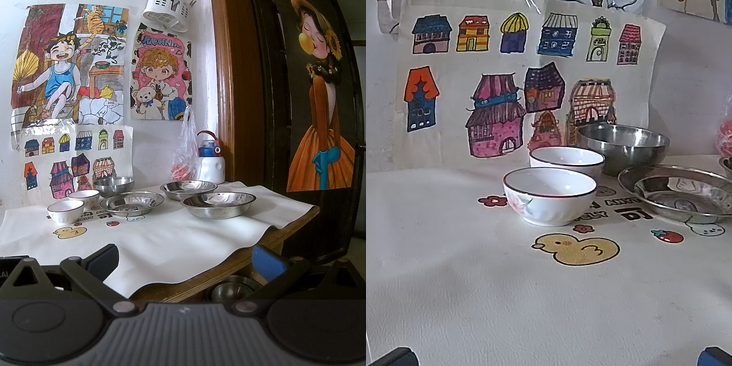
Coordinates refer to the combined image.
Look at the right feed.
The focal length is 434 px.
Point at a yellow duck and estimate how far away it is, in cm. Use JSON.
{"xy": [578, 249], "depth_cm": 37.0}
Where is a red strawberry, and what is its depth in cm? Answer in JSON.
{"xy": [667, 235], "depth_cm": 40.6}
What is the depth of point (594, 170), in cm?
47.7
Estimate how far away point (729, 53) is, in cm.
66.9
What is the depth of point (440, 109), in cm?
52.1
